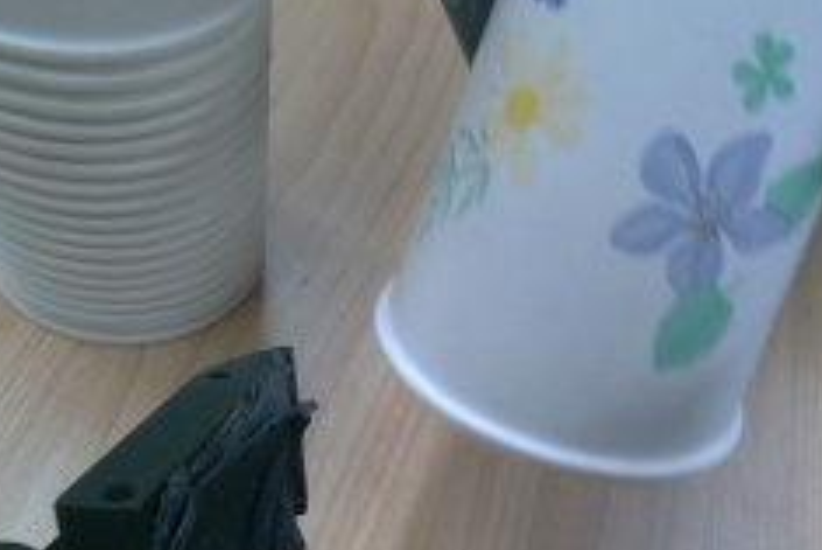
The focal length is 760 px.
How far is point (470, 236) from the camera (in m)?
0.11
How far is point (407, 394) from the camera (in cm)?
22.0
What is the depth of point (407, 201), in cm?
25.4
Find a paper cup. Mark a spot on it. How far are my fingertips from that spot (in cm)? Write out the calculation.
Where the fingertips would meet: at (582, 432), depth ≈ 11.4 cm
Paper cup: at (582, 299), depth ≈ 11.0 cm
Forward = object depth − fingertip depth = 11.0 − 11.4 = -0.4 cm
Right of the fingertips ≈ 0.0 cm
Down from the fingertips ≈ -1.9 cm
Distance = √(forward² + right² + down²) = √((-0.4)² + 0.0² + (-1.9)²) = 1.9 cm
